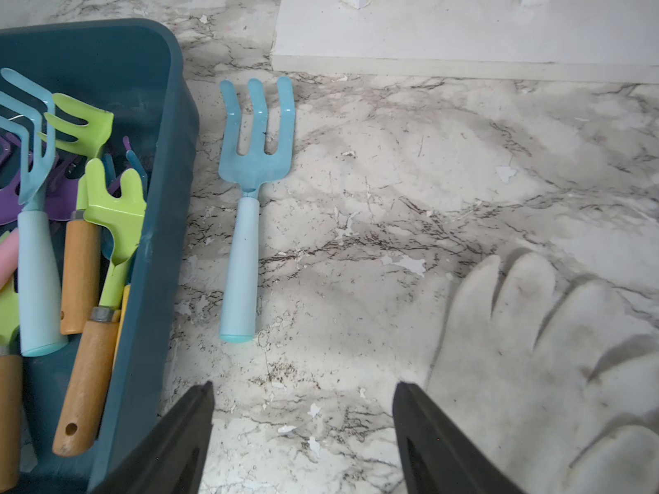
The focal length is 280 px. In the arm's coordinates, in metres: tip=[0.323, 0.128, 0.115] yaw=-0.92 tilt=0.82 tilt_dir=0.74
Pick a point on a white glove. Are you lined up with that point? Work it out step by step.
White glove: pixel (540, 363)
Where the gripper would land if lowered vertically: (310, 377)
Gap right in the picture ≈ 0.148 m
Gap up in the picture ≈ 0.010 m
Picture right, in the arm's axes = (cos(yaw), sin(yaw)) = (cos(-0.92), sin(-0.92)) = (0.606, -0.796)
Picture up, in the arm's axes = (-sin(yaw), cos(yaw)) = (0.796, 0.606)
Move = gap right × picture right + gap up × picture up = 0.148 × (0.606, -0.796) + 0.010 × (0.796, 0.606) = (0.098, -0.112) m
New position = tip + move = (0.323, 0.128) + (0.098, -0.112) = (0.421, 0.016) m
Length of the move = √(0.098² + (-0.112)²) = 0.149 m
Lined up (within 0.02 m)? 0.149 ≥ 0.02, so no
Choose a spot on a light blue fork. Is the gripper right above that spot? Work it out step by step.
Light blue fork: pixel (248, 205)
Where the gripper would land if lowered vertically: (310, 377)
Gap right in the picture ≈ -0.046 m
Gap up in the picture ≈ 0.117 m
Picture right, in the arm's axes = (cos(yaw), sin(yaw)) = (cos(-0.92), sin(-0.92)) = (0.606, -0.796)
Picture up, in the arm's axes = (-sin(yaw), cos(yaw)) = (0.796, 0.606)
Move = gap right × picture right + gap up × picture up = -0.046 × (0.606, -0.796) + 0.117 × (0.796, 0.606) = (0.065, 0.108) m
New position = tip + move = (0.323, 0.128) + (0.065, 0.108) = (0.388, 0.236) m
Length of the move = √(0.065² + 0.108²) = 0.126 m
Lined up (within 0.02 m)? 0.126 ≥ 0.02, so no
